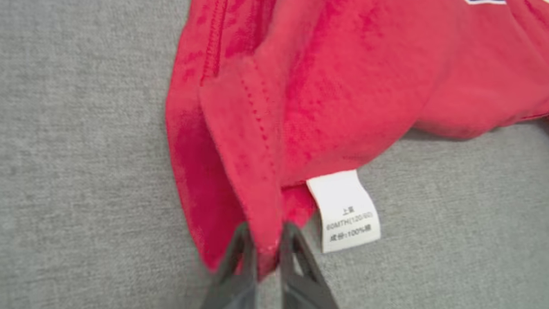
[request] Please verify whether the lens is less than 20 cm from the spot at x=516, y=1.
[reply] no
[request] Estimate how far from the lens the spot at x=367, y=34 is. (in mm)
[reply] 158 mm
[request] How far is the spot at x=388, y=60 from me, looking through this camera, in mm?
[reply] 154 mm
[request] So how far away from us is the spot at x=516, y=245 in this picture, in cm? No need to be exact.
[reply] 17 cm
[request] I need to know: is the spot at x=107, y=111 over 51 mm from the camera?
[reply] yes
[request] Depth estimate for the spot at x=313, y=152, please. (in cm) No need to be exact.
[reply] 13 cm
